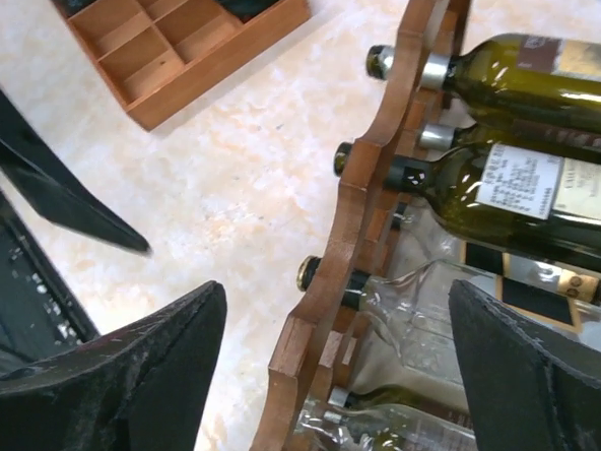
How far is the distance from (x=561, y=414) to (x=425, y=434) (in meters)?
0.231

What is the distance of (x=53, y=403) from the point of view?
6.4 cm

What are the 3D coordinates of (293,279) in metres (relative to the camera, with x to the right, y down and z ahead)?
(-0.006, 0.059, 0.484)

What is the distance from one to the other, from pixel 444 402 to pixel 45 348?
440 mm

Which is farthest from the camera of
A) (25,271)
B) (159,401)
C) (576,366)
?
(25,271)

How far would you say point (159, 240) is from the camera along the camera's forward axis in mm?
535

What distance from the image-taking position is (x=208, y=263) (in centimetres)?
51.3

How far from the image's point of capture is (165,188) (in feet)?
1.814

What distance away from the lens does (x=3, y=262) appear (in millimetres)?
569

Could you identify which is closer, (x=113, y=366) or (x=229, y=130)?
(x=113, y=366)

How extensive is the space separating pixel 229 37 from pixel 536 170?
403 mm

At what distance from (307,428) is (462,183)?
0.649 ft

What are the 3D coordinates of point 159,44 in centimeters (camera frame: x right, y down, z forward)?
(-18.1, -23.7, 59.6)

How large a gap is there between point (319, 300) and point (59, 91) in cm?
57.4

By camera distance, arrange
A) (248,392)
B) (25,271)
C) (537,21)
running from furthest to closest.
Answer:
(25,271) → (537,21) → (248,392)

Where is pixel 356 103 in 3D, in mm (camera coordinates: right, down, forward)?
(69, -148, 530)

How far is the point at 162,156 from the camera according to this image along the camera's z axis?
567mm

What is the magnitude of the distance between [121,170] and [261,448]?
0.450 m

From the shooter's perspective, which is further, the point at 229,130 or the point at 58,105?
the point at 58,105

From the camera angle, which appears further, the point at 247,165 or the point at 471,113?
the point at 247,165

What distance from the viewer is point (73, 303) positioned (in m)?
0.537

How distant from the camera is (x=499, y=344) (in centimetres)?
9.6

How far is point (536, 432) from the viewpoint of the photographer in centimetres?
7.7
